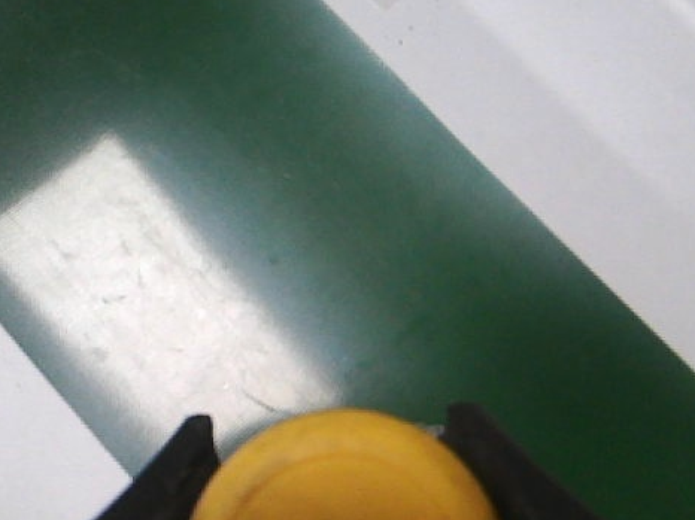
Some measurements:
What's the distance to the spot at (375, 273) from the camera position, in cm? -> 23.0 cm.
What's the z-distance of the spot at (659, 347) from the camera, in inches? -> 9.0 in.
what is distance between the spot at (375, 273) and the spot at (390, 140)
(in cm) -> 4.5 cm.
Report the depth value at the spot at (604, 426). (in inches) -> 8.8 in.
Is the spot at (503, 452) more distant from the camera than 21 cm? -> No.
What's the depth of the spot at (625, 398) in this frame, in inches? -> 8.9 in.
